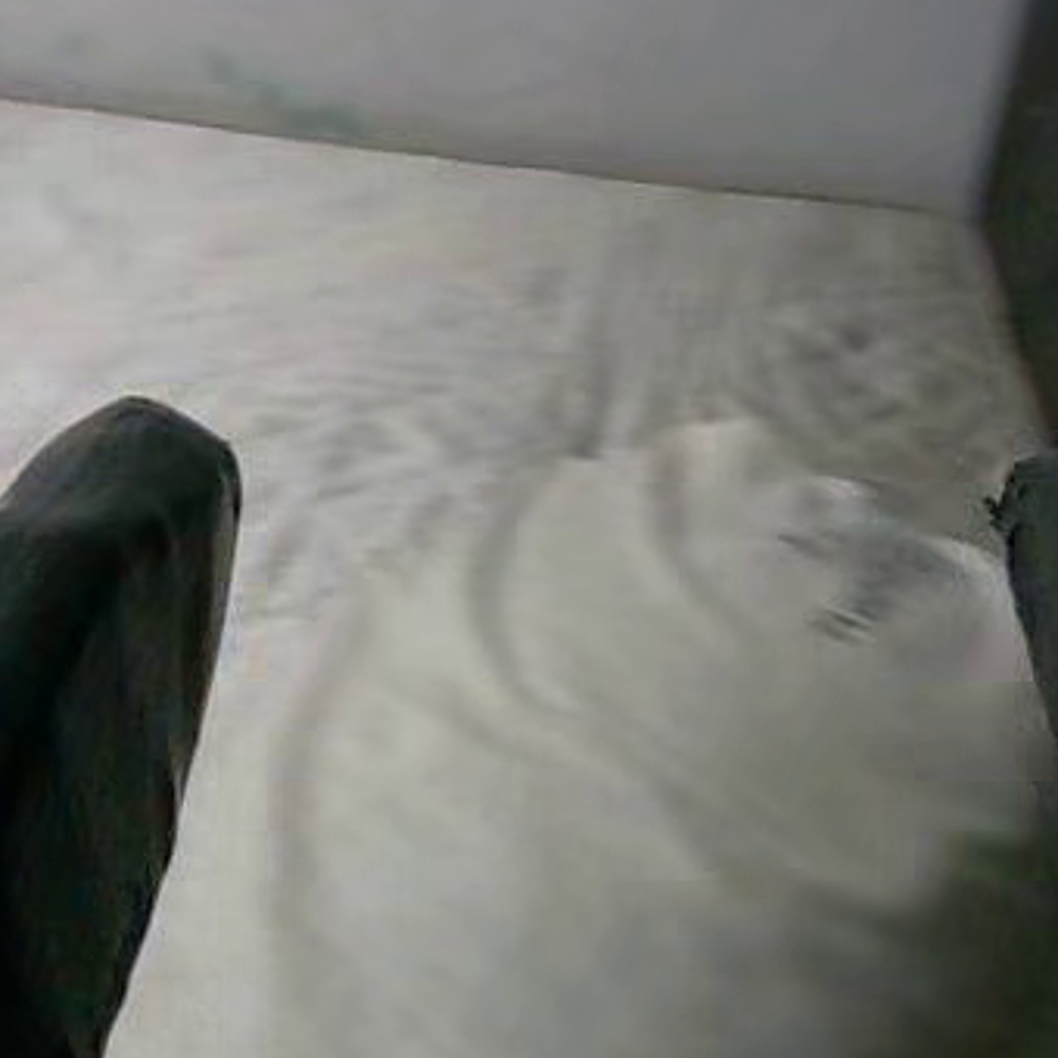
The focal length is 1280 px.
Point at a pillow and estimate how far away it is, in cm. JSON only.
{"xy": [645, 823], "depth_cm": 42.8}
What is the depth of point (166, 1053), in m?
0.354
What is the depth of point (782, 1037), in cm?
39.0
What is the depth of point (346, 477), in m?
0.868
